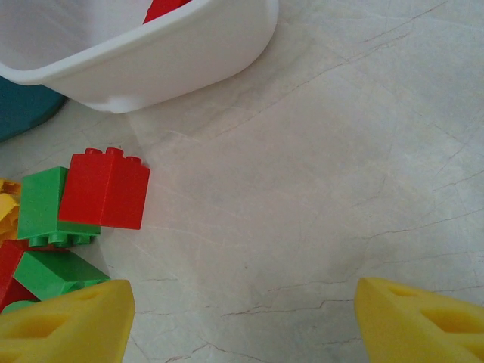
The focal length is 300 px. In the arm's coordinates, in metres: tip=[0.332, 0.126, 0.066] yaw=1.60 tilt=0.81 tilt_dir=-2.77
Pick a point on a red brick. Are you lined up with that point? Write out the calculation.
Red brick: pixel (106, 189)
Where the gripper would land, going straight down: (282, 286)
Gap right in the picture ≈ -0.083 m
Gap up in the picture ≈ 0.049 m
Picture right, in the arm's axes = (cos(yaw), sin(yaw)) = (cos(1.60), sin(1.60)) = (-0.029, 1.000)
Picture up, in the arm's axes = (-sin(yaw), cos(yaw)) = (-1.000, -0.029)
Move = gap right × picture right + gap up × picture up = -0.083 × (-0.029, 1.000) + 0.049 × (-1.000, -0.029) = (-0.047, -0.084) m
New position = tip + move = (0.332, 0.126) + (-0.047, -0.084) = (0.285, 0.042) m
Length of the move = √((-0.047)² + (-0.084)²) = 0.096 m
Lined up (within 0.02 m)? 0.096 ≥ 0.02, so no
